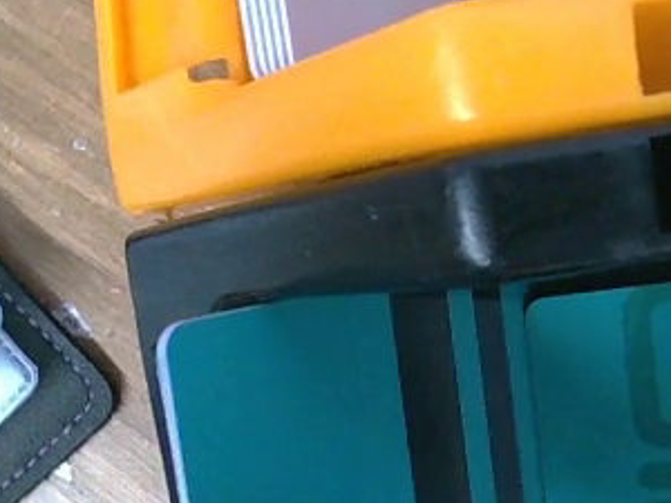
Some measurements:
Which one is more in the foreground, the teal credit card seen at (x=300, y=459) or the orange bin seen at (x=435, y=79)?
the orange bin
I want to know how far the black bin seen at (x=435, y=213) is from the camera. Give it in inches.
around 2.9 inches
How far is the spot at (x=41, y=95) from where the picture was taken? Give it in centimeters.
around 14.8 centimeters
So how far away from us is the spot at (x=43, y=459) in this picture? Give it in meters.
around 0.145 meters
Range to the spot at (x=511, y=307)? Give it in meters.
around 0.132 meters
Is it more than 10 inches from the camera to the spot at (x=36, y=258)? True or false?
false
